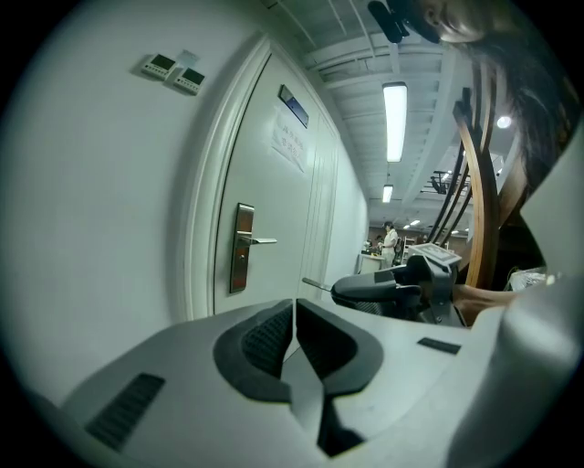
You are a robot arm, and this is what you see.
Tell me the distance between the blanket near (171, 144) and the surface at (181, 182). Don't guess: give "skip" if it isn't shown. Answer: skip
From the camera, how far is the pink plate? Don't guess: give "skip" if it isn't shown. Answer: skip
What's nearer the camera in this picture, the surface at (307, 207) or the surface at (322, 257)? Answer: Comparing how far the surface at (307, 207) and the surface at (322, 257) are from the camera, the nearer is the surface at (307, 207).
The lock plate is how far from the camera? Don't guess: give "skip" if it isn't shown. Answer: The camera's distance to the lock plate comes out to 47.5 centimetres.
